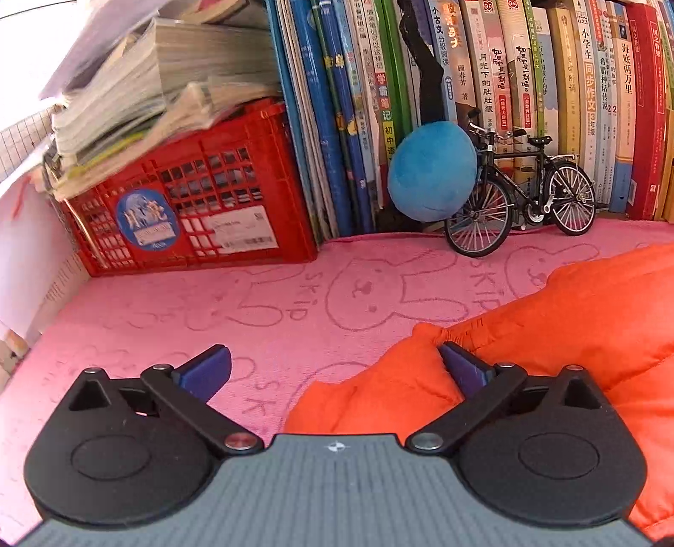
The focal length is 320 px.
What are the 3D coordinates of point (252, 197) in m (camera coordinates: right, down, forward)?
(-0.070, -0.063, 0.252)

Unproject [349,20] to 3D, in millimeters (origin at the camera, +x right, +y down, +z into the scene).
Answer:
(9, -180, 172)

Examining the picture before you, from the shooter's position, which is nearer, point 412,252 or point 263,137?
point 263,137

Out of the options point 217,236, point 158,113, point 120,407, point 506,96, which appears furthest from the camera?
point 217,236

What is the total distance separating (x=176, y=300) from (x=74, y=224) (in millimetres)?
226

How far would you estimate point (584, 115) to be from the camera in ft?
0.655

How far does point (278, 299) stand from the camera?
0.783 ft

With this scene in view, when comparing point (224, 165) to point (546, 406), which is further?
point (224, 165)

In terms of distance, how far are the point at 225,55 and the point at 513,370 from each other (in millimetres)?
268

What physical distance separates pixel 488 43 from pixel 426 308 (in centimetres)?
21.8

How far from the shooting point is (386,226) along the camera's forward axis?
0.867 ft

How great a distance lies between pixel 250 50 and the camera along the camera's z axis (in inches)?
8.54

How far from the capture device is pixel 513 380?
8.1 centimetres

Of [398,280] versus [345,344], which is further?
[398,280]

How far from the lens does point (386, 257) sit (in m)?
0.250

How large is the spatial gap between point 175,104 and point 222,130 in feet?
0.246

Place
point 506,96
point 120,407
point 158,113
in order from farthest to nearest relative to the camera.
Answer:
point 506,96 > point 158,113 > point 120,407

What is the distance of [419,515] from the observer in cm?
3.8

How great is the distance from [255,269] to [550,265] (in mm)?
248

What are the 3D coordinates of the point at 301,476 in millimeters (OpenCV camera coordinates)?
(-6, 37, 49)

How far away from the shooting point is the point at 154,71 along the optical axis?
0.476 ft

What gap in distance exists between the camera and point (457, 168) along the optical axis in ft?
0.658

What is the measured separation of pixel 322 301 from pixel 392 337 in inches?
2.46
